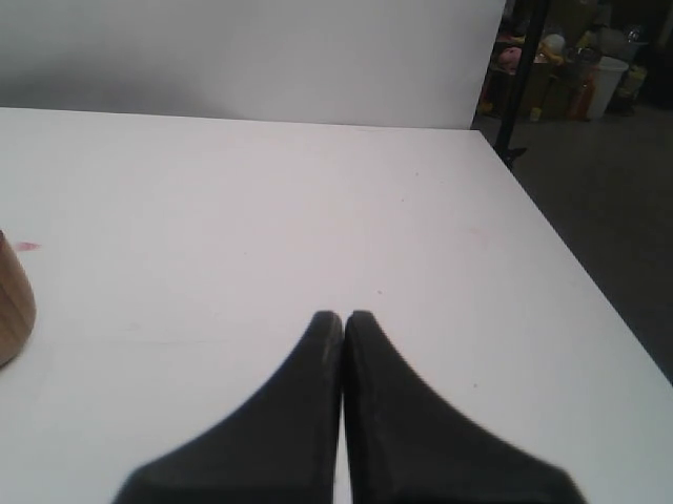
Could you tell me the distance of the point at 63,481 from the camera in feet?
0.88

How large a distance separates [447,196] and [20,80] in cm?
56.7

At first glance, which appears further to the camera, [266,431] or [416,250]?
[416,250]

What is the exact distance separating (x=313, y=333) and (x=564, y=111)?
141.98 inches

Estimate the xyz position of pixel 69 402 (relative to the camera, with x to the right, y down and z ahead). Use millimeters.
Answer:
(-156, 101, 307)

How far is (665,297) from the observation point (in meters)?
1.82

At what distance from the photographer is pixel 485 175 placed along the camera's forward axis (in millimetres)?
620

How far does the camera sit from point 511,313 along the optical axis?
0.41m

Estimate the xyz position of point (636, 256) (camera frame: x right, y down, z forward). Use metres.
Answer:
(1.164, 0.099, 2.021)

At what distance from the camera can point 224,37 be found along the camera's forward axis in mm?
658

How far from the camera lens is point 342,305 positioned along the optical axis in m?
0.40

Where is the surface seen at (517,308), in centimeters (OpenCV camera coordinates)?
(14.7, 6.2, 41.9)

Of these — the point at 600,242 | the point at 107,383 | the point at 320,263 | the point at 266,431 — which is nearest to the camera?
the point at 266,431

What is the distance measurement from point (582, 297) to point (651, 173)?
2690 mm

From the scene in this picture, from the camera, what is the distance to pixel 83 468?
0.902 ft

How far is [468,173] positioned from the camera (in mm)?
621

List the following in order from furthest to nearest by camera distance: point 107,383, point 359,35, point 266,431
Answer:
1. point 359,35
2. point 107,383
3. point 266,431

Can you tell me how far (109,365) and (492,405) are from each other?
0.25 metres

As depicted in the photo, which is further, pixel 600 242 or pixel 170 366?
pixel 600 242

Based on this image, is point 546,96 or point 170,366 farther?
point 546,96

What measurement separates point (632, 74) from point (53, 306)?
391.2 centimetres

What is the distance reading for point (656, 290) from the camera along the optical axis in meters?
1.85

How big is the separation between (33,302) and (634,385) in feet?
1.35
